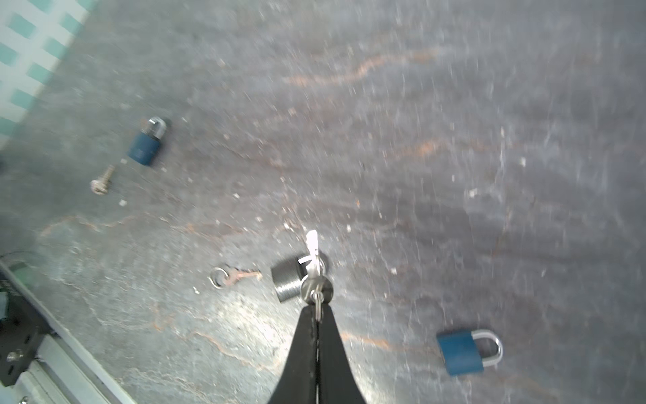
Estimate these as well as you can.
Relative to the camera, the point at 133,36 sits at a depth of 39.4 cm.
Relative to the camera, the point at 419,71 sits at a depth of 24.0 cm.
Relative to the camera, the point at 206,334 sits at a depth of 22.9 cm.
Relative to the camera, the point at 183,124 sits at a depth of 31.0 cm.
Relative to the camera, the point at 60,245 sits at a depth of 31.4 cm.
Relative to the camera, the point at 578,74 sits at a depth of 20.1 cm.
